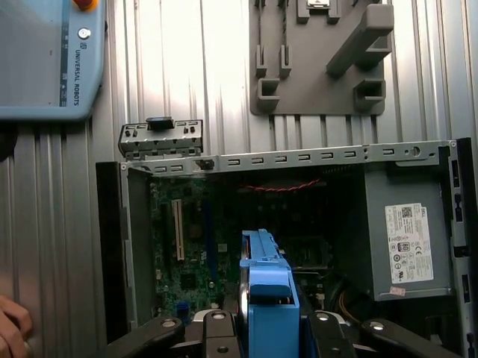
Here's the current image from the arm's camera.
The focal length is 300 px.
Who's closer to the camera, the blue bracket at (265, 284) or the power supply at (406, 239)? blue bracket
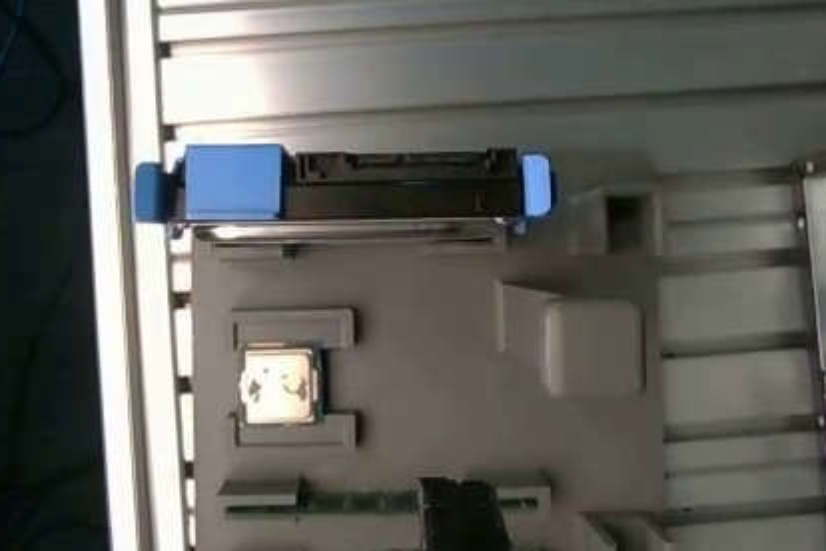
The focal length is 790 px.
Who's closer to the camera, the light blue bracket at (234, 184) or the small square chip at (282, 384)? light blue bracket
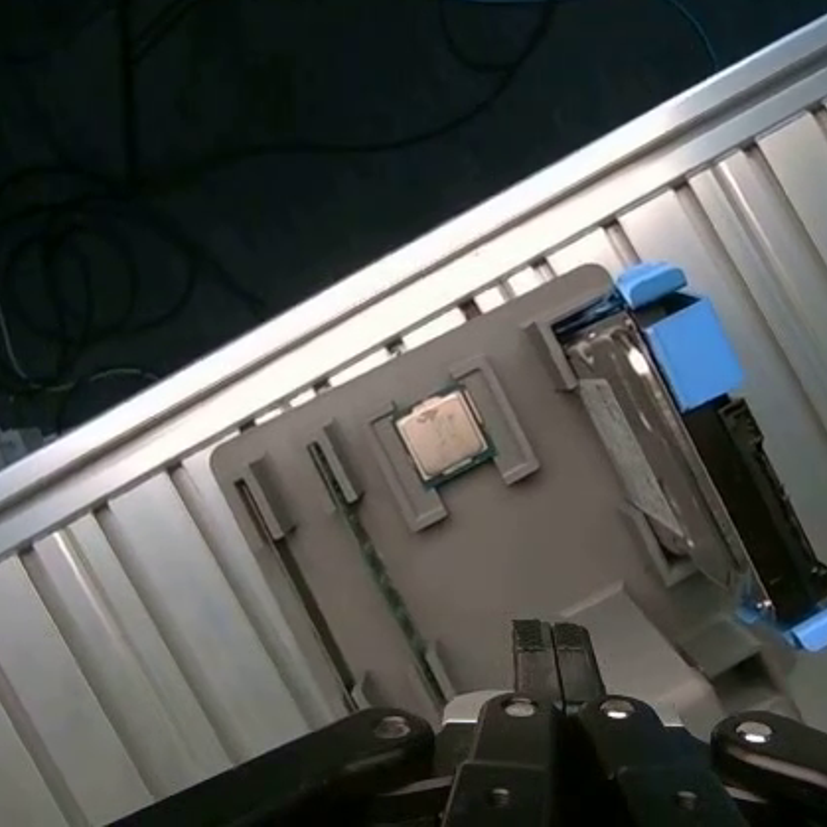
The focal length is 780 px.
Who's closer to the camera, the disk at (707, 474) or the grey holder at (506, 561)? disk
